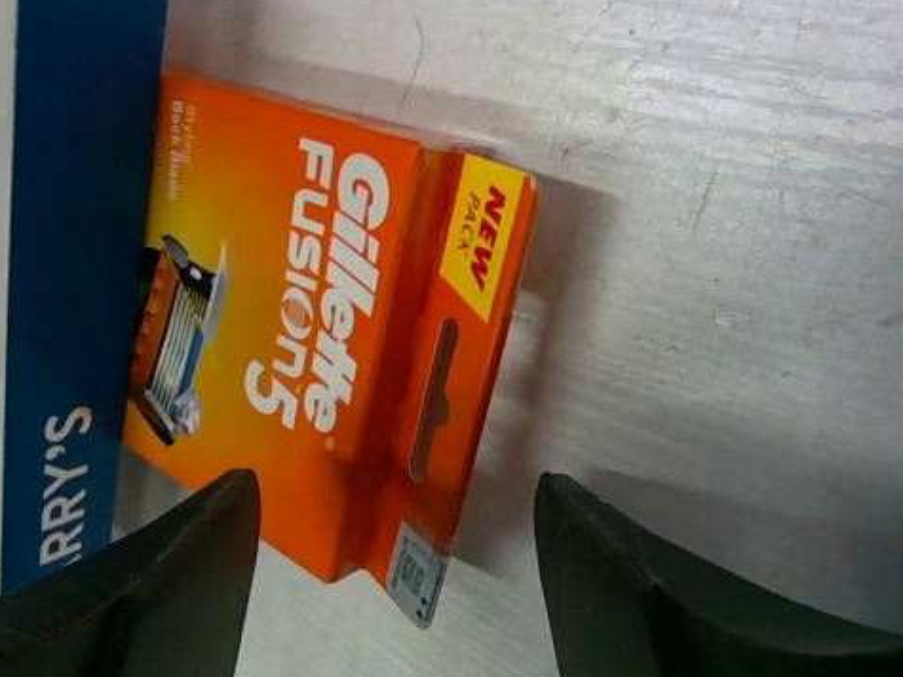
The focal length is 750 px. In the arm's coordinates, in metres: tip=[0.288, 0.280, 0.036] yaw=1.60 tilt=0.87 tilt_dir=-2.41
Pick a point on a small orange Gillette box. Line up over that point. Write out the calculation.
Small orange Gillette box: pixel (331, 265)
Where the gripper would land: (409, 463)
Error right in the picture ≈ -0.017 m
Error up in the picture ≈ 0.040 m
Picture right, in the arm's axes = (cos(yaw), sin(yaw)) = (cos(1.60), sin(1.60)) = (-0.029, 1.000)
Picture up, in the arm's axes = (-sin(yaw), cos(yaw)) = (-1.000, -0.029)
Move = error right * picture right + error up * picture up = -0.017 * (-0.029, 1.000) + 0.040 * (-1.000, -0.029) = (-0.040, -0.018) m
New position = tip + move = (0.288, 0.280) + (-0.040, -0.018) = (0.248, 0.262) m
Distance to move = sqrt((-0.040)^2 + (-0.018)^2) = 0.044 m
Lined up to begin with (within 0.02 m)? 0.044 >= 0.02, so no
